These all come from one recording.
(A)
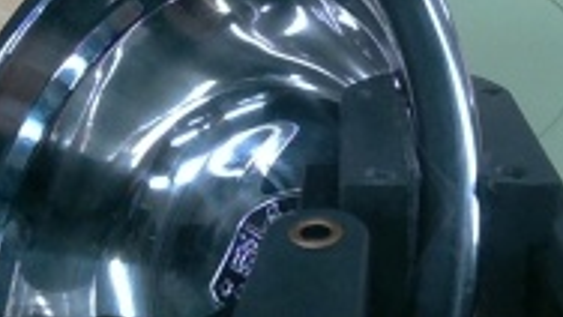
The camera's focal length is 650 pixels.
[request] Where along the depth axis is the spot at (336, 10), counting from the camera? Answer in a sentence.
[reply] The camera sees the spot at (336, 10) at a depth of 0.139 m.
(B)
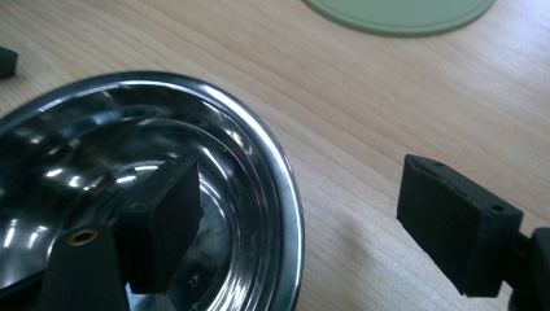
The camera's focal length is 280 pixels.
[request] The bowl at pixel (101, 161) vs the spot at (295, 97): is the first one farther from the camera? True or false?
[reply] false
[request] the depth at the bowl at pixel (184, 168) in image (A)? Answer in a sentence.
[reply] The bowl at pixel (184, 168) in image (A) sits 0.174 m from the camera.
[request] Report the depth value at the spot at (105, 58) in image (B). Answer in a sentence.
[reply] Relative to the camera, the spot at (105, 58) in image (B) sits at a depth of 0.189 m.
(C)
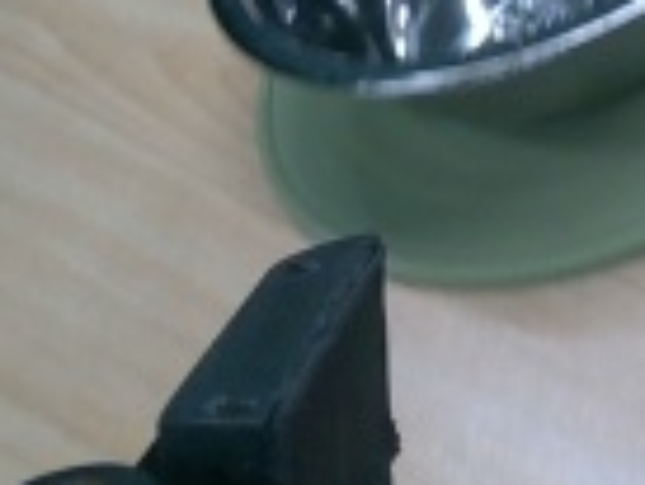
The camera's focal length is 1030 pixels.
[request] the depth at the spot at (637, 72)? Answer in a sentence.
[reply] Along the camera's viewing axis, the spot at (637, 72) is 0.215 m out.
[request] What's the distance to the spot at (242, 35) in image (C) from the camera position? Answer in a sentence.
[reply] The spot at (242, 35) in image (C) lies at roughly 0.228 m from the camera.
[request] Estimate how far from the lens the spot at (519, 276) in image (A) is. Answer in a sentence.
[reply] The spot at (519, 276) in image (A) is at a depth of 0.079 m.
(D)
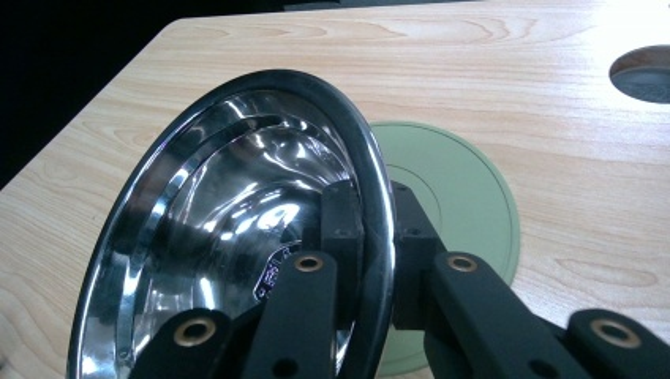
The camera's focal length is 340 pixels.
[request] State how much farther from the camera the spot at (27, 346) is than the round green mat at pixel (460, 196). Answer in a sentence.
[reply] The offset in depth of the spot at (27, 346) relative to the round green mat at pixel (460, 196) is 0.049 m.
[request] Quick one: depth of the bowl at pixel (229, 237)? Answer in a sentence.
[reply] The scene depth at the bowl at pixel (229, 237) is 0.169 m.
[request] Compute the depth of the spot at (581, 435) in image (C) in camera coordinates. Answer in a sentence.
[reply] From the lens, the spot at (581, 435) in image (C) is about 0.185 m away.
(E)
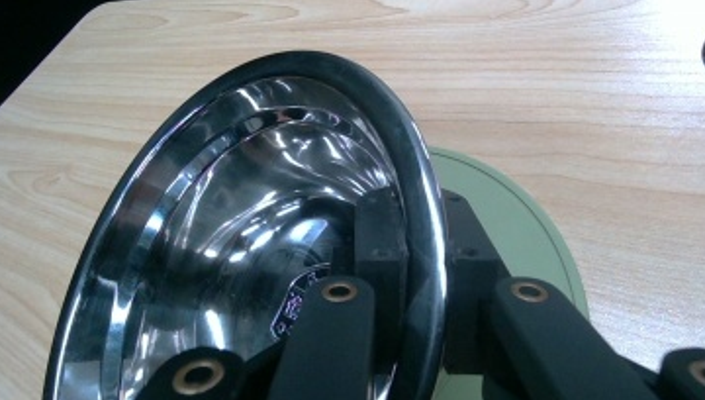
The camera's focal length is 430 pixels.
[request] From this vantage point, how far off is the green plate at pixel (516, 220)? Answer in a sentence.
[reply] The distance from the camera to the green plate at pixel (516, 220) is 0.157 m.
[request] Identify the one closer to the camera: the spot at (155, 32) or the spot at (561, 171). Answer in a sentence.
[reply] For the spot at (155, 32) versus the spot at (561, 171), closer to the camera is the spot at (561, 171).
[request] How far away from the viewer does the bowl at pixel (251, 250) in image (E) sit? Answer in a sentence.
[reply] The bowl at pixel (251, 250) in image (E) appears at a camera distance of 0.170 m.
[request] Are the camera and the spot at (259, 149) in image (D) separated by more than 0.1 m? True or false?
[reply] true
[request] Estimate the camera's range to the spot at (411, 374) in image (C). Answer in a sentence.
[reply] Relative to the camera, the spot at (411, 374) in image (C) sits at a depth of 0.213 m.
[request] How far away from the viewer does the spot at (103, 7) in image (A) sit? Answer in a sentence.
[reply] The spot at (103, 7) in image (A) has a depth from the camera of 0.175 m.
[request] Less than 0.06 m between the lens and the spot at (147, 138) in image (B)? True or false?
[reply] false
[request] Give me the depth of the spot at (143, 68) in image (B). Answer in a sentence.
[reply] The camera is separated from the spot at (143, 68) in image (B) by 0.183 m.
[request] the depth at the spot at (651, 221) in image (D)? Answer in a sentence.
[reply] By my estimate, the spot at (651, 221) in image (D) is 0.158 m from the camera.
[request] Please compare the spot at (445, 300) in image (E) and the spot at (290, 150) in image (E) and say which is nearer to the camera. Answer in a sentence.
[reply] Of the spot at (290, 150) in image (E) and the spot at (445, 300) in image (E), the one nearer the lens is the spot at (445, 300) in image (E).
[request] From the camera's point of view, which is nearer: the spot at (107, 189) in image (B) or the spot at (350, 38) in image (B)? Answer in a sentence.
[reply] Comparing the spot at (107, 189) in image (B) with the spot at (350, 38) in image (B), the nearer to the camera is the spot at (107, 189) in image (B).
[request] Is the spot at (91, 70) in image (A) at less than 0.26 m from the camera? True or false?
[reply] true
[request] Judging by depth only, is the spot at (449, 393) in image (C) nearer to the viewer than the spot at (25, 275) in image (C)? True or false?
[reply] true
